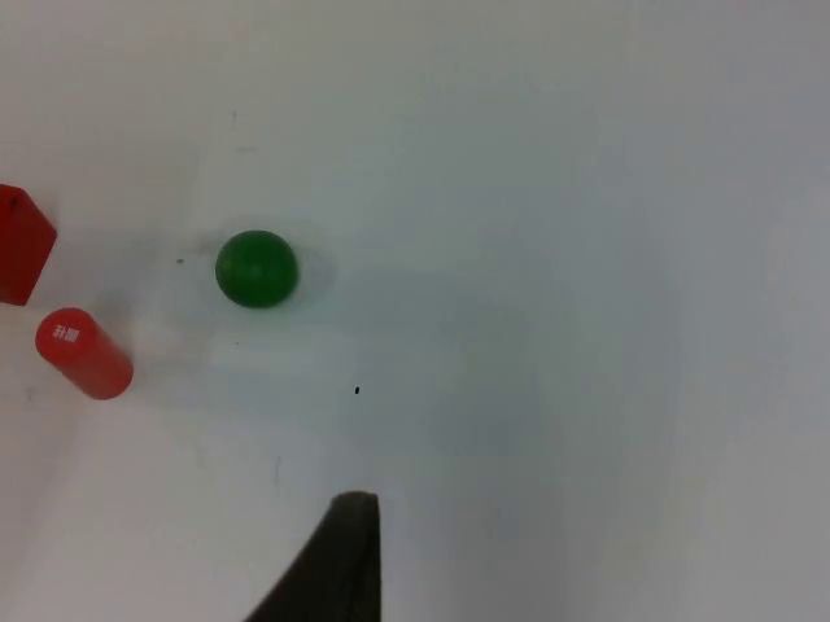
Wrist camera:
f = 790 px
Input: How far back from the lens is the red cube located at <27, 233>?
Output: 44.3 centimeters
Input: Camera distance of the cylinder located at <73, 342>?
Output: 38.2 centimeters
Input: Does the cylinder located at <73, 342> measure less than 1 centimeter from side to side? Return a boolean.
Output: False
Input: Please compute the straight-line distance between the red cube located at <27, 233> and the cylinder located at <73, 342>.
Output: 9.9 centimeters
